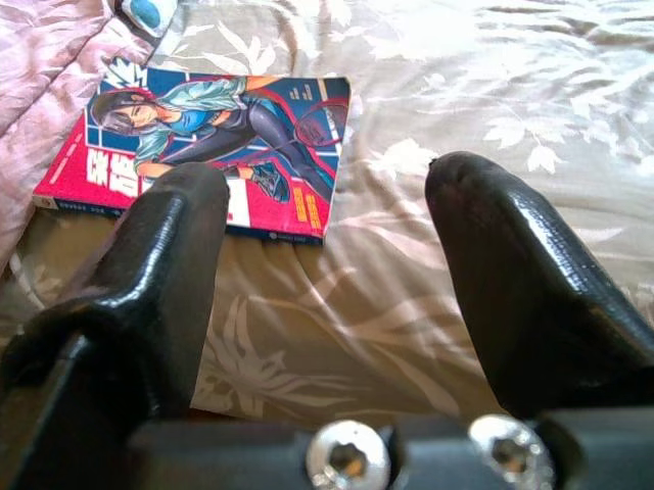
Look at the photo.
Let me know the depth of pixel [184, 254]. 63 millimeters
Which has the larger depth value, pixel [360, 362] or pixel [426, 39]? Pixel [426, 39]
Pixel [533, 143] or pixel [547, 52], farther from camera? Pixel [547, 52]
Quick one: depth of pixel [419, 352]? 275 millimeters
